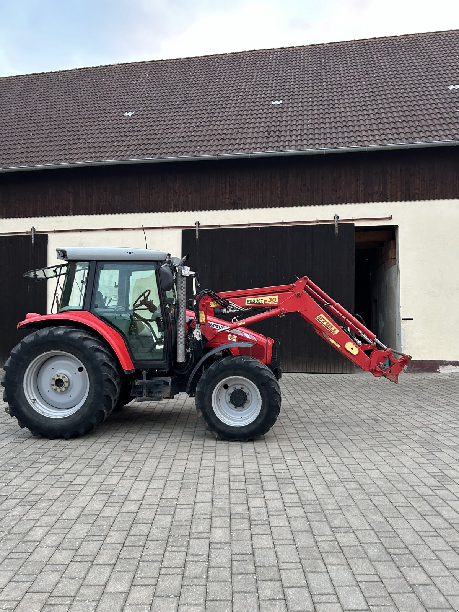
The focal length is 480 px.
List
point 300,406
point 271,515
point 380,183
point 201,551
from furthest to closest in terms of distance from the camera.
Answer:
1. point 380,183
2. point 300,406
3. point 271,515
4. point 201,551

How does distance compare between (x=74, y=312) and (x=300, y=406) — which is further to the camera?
(x=300, y=406)

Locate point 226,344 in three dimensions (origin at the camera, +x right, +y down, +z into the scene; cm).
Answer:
(-3, 44, 559)

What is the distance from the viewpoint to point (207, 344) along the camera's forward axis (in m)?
5.88

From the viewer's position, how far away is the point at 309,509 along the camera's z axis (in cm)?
360

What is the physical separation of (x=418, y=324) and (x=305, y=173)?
13.0 ft

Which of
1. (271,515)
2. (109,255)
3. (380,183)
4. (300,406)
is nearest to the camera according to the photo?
(271,515)

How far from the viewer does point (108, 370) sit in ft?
17.4

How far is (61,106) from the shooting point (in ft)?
43.9

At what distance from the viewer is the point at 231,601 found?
2.48m

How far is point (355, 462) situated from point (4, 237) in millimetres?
9755

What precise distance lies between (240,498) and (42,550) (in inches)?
58.1

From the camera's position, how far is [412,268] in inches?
397

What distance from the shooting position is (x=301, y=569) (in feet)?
9.11

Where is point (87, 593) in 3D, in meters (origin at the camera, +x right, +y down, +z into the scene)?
(-0.74, 1.51, 2.54)

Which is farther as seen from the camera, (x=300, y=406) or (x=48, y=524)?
(x=300, y=406)

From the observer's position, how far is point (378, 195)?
10.2 metres

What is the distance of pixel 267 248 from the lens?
1044 centimetres

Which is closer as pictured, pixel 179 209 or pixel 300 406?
pixel 300 406

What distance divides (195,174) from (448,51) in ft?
25.9

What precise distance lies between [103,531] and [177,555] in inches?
24.0

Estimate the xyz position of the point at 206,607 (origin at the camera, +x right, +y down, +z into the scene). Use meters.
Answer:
(-0.12, 1.52, 2.43)

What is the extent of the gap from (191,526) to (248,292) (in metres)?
3.25
